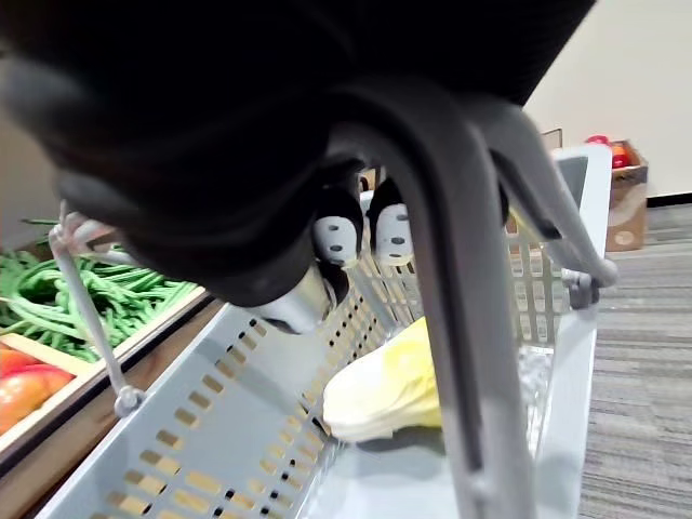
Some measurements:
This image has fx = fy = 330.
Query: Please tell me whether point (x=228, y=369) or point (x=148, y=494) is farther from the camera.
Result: point (x=228, y=369)
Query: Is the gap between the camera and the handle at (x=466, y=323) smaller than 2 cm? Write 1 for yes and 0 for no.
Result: 0
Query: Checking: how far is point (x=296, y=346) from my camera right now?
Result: 31.1 cm
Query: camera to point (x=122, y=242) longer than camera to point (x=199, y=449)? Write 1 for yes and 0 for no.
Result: 0
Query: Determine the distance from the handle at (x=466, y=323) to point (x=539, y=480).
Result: 9.4 cm
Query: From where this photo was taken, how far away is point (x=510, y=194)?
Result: 7.6 cm
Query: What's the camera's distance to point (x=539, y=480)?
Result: 10.9 cm
